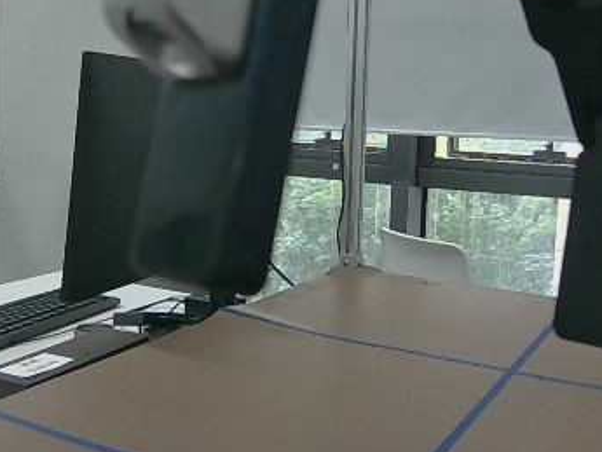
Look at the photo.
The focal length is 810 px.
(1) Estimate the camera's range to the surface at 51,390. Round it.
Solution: 83 centimetres.
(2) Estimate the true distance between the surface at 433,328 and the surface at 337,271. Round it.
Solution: 33 centimetres.
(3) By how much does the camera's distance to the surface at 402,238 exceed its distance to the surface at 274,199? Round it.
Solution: 210 centimetres.
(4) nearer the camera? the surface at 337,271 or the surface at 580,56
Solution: The surface at 580,56.
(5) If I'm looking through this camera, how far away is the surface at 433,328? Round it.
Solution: 109 centimetres.
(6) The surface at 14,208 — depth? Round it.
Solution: 241 centimetres.
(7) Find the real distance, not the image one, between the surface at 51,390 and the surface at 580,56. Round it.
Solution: 76 centimetres.
